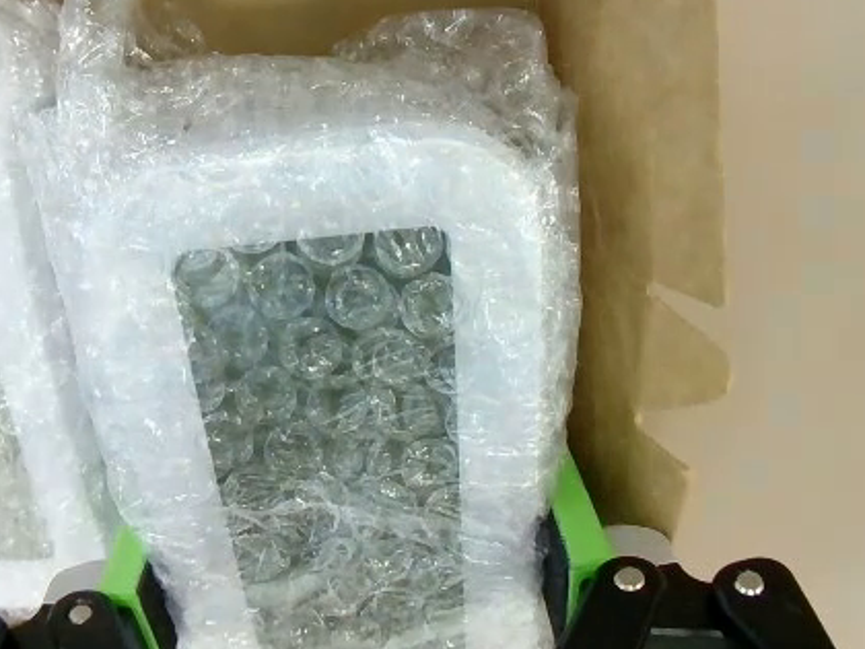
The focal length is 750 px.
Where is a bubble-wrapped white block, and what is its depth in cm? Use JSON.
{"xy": [328, 435], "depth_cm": 11.3}
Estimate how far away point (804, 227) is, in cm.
17.7
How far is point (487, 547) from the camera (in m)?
0.123
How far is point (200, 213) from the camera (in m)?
0.100
